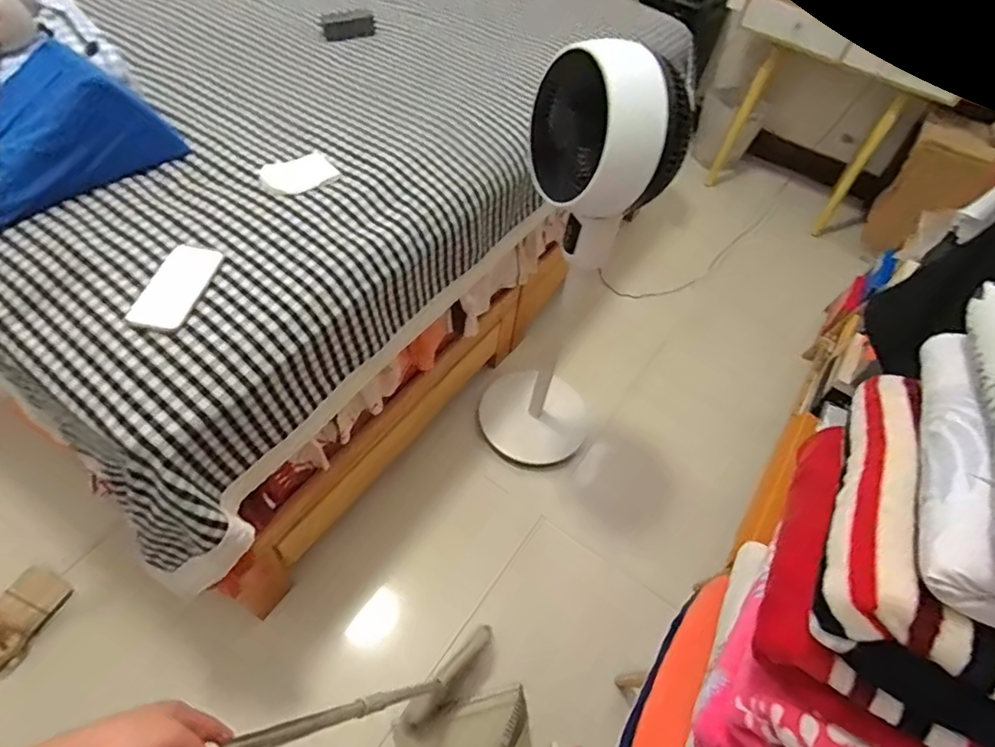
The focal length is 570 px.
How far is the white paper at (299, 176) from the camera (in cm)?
106.5
